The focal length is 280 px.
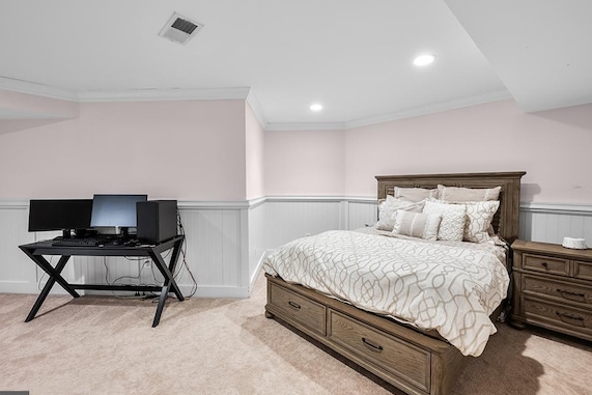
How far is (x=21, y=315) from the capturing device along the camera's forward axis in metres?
2.70

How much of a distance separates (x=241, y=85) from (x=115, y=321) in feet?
8.69

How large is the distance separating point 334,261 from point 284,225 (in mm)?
2581

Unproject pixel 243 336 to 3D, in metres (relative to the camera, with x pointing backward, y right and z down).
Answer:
(-2.37, -0.45, 1.18)

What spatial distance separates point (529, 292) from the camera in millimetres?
2454

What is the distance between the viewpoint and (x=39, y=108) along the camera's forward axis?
2909 millimetres

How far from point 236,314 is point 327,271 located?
3.92 ft

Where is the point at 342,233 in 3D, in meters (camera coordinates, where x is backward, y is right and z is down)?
(-2.89, 0.48, 0.37)

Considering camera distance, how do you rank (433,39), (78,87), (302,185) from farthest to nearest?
1. (302,185)
2. (78,87)
3. (433,39)

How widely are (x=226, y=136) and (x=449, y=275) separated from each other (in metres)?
2.48

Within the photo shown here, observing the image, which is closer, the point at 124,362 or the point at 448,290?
the point at 448,290

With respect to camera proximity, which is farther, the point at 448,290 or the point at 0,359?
the point at 0,359

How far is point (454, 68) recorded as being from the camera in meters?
2.51

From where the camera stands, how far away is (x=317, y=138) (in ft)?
15.1

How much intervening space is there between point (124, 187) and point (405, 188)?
3.42 metres

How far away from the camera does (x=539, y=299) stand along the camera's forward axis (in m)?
2.41

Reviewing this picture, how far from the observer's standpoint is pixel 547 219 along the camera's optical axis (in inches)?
112

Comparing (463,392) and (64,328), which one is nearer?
(463,392)

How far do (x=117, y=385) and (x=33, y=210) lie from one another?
2.10m

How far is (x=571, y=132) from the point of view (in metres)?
2.72

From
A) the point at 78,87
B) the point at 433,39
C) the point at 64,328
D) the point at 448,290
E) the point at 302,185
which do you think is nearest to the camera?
the point at 448,290

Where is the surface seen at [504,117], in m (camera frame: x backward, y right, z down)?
(-3.09, 2.28, -0.88)

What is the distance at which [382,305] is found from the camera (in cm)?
180
